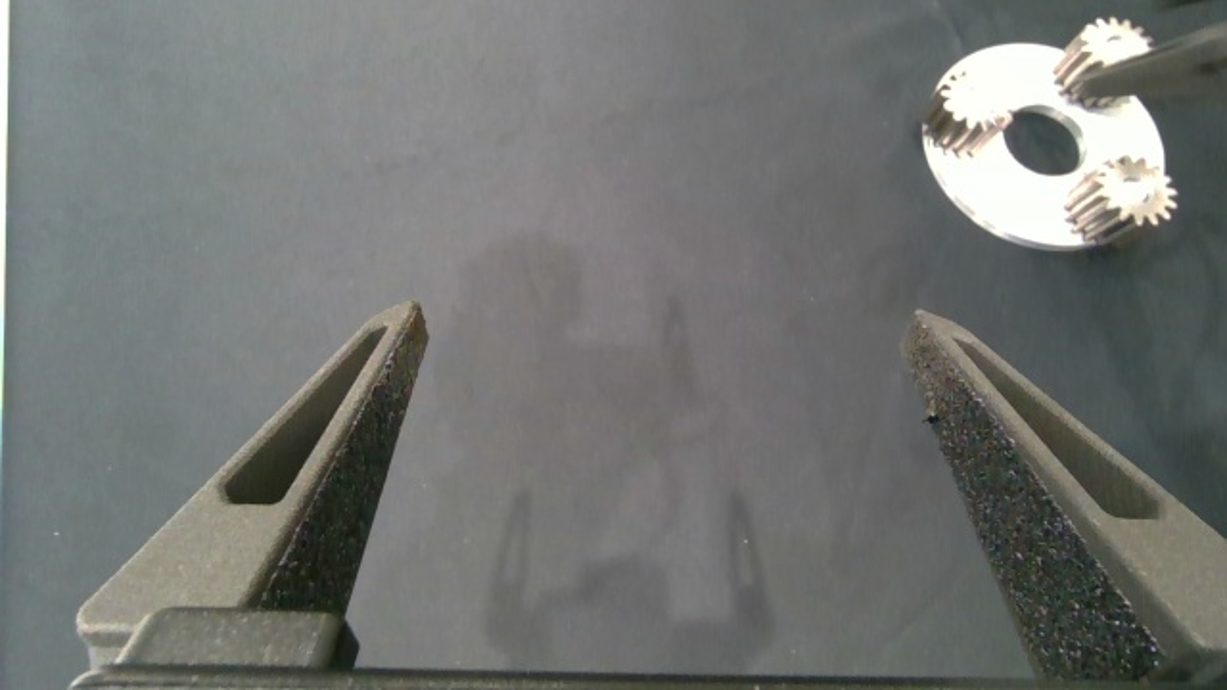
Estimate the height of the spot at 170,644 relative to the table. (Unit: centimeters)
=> Its height is 24.3 centimeters.
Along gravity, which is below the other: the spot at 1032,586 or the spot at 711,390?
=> It's the spot at 711,390.
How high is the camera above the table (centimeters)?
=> It's 30.9 centimeters up.
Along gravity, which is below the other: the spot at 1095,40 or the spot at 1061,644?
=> It's the spot at 1095,40.
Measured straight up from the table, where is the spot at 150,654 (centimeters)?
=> It's 24.3 centimeters up.
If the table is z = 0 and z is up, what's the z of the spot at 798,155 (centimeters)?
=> It's 0.0 centimeters up.
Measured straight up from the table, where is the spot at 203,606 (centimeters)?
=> Its height is 24.0 centimeters.
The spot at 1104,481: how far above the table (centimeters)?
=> It's 22.3 centimeters up.
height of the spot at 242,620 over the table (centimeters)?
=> It's 24.1 centimeters up.
